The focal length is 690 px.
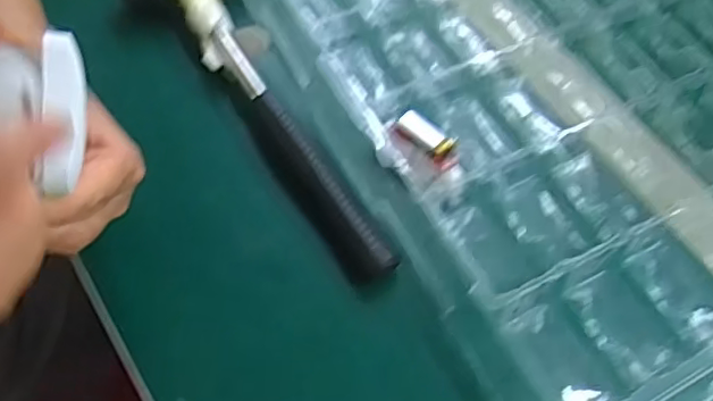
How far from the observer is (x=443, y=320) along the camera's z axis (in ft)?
1.203

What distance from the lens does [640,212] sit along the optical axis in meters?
0.409

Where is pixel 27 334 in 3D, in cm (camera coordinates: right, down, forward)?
(-24.4, 9.9, 52.0)

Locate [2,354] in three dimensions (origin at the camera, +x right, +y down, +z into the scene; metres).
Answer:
(-0.255, 0.112, 0.507)

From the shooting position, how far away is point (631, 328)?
0.378m

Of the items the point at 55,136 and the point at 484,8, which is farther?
the point at 484,8

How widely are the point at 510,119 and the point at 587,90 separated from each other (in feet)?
0.219

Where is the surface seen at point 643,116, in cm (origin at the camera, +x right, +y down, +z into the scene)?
(18.1, -5.3, 42.7)

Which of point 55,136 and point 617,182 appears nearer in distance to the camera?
point 55,136

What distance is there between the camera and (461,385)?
355 mm

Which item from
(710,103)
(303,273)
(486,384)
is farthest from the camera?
(710,103)

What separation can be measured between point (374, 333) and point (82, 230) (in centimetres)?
15.8

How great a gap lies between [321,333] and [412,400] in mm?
61

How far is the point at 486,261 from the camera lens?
383 mm

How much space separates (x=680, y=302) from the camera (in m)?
0.374

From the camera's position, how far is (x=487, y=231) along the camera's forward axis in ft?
1.289

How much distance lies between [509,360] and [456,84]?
0.178 meters

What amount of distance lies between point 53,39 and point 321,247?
0.178 metres

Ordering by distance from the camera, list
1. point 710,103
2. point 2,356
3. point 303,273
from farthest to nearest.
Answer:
1. point 2,356
2. point 710,103
3. point 303,273

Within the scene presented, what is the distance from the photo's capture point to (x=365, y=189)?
0.404 m

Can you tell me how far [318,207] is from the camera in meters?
0.397

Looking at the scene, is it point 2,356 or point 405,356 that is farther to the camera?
point 2,356

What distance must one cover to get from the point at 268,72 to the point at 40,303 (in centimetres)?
25.4
